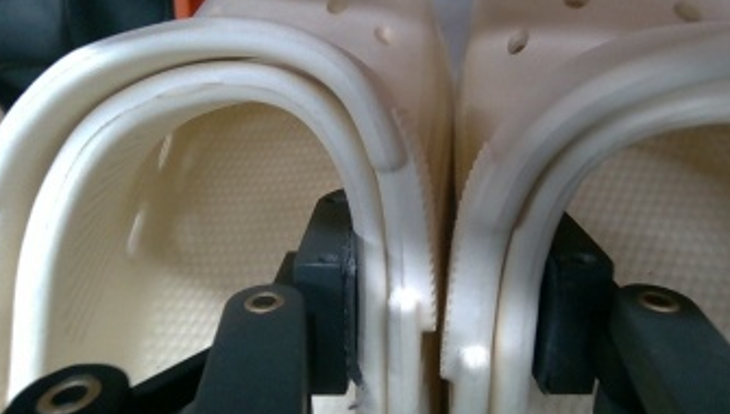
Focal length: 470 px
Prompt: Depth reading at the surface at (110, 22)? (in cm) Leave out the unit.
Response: 26

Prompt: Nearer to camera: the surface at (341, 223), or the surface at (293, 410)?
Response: surface at (293, 410)

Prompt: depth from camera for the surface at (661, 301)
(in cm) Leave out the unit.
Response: 7

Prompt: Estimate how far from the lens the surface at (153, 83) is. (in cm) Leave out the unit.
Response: 9

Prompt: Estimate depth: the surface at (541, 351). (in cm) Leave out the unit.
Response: 8

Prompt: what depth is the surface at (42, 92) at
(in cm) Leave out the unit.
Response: 9

